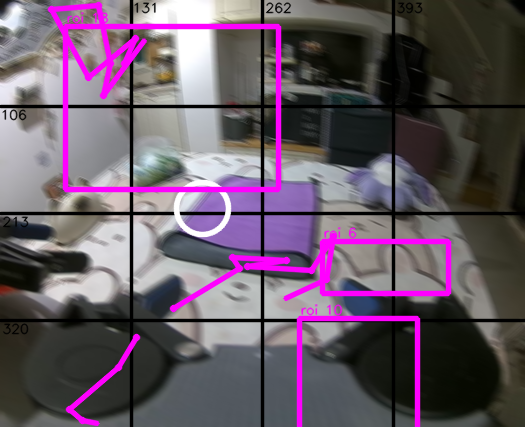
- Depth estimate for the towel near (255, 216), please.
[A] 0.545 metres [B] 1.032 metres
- [A] 0.545 metres
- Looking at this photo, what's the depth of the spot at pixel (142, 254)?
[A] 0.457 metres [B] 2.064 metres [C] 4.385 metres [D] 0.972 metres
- [A] 0.457 metres
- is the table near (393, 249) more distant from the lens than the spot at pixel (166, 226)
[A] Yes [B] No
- [B] No
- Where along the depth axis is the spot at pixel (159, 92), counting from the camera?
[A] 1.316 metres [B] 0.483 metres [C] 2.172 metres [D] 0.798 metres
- [C] 2.172 metres
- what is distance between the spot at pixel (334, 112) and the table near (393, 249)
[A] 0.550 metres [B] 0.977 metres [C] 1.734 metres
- [B] 0.977 metres
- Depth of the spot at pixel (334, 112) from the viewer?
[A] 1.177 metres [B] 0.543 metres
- [A] 1.177 metres
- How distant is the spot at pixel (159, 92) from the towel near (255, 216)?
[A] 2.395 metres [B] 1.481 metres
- [A] 2.395 metres
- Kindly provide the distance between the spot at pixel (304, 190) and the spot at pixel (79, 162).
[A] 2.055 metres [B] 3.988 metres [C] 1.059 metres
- [C] 1.059 metres
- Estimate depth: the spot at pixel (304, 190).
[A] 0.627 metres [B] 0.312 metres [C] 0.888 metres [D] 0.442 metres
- [A] 0.627 metres
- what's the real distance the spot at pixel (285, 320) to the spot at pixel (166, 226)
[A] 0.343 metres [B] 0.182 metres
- [A] 0.343 metres
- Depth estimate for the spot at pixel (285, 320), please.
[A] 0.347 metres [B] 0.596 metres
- [A] 0.347 metres
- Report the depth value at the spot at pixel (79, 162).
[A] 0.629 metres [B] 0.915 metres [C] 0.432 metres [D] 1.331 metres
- [B] 0.915 metres
